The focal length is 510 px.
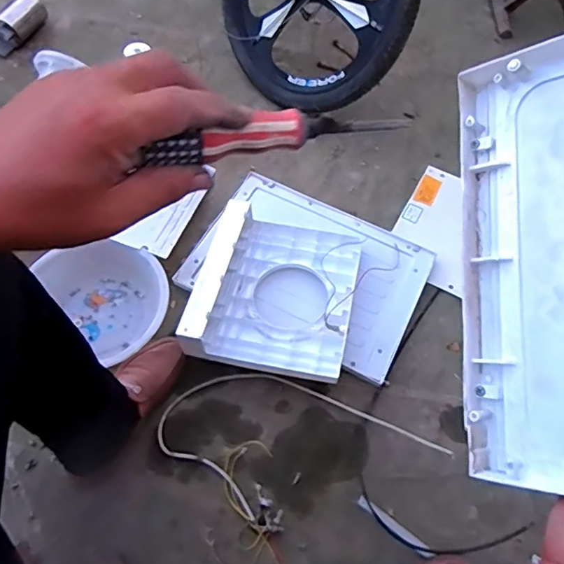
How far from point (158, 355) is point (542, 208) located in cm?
70.0

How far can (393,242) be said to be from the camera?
1.019 m

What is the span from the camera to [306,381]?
0.881 meters

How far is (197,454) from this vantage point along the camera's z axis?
831mm

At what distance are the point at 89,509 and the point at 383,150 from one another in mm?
904

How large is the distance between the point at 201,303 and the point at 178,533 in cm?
34.2

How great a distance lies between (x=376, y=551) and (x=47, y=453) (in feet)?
1.774

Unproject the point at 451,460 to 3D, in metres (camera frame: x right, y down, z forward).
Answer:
(0.272, 0.284, 0.818)

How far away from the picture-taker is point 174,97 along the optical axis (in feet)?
0.825

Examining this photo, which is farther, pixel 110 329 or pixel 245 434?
pixel 110 329

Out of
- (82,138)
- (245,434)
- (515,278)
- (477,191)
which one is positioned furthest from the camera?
(245,434)

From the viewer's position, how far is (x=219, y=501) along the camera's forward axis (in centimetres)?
81.4

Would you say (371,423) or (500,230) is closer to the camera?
(500,230)

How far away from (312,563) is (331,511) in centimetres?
7.5

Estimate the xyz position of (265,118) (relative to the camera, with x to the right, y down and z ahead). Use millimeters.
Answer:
(-10, -97, 295)

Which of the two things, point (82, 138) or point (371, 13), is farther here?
point (371, 13)

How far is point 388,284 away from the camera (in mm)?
976

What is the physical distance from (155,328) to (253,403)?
0.689ft

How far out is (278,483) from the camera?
838 millimetres

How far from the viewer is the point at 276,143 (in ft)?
0.991

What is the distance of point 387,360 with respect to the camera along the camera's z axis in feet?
3.000

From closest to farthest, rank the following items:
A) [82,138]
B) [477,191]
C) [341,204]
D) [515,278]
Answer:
[82,138] < [515,278] < [477,191] < [341,204]

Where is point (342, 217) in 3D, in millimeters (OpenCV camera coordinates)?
(127, -136, 1047)
